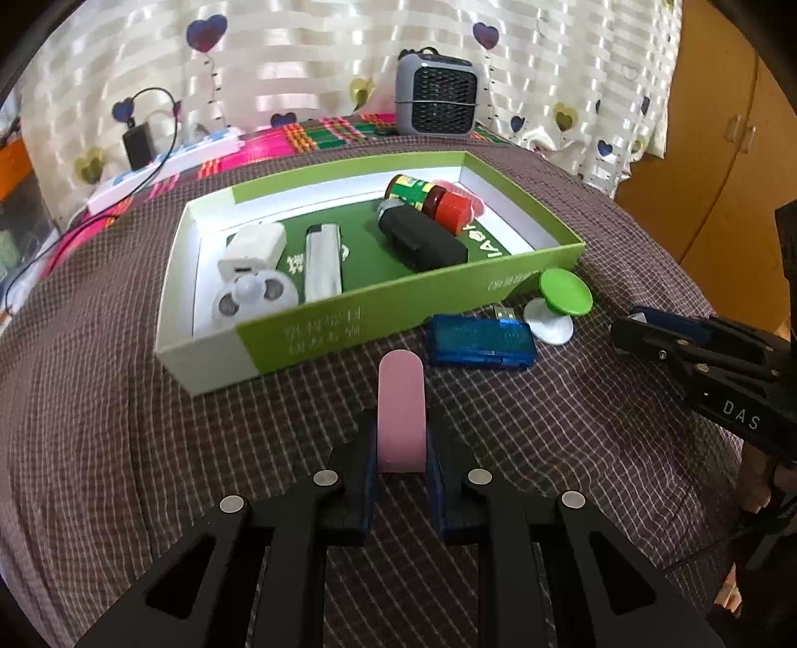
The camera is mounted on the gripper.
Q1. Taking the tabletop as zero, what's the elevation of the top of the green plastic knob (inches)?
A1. approximately 1.2 in

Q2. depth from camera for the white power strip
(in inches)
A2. approximately 12.0 in

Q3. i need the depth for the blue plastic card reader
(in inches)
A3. approximately 5.5 in

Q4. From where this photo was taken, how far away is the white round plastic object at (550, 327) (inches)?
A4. approximately 6.4 in

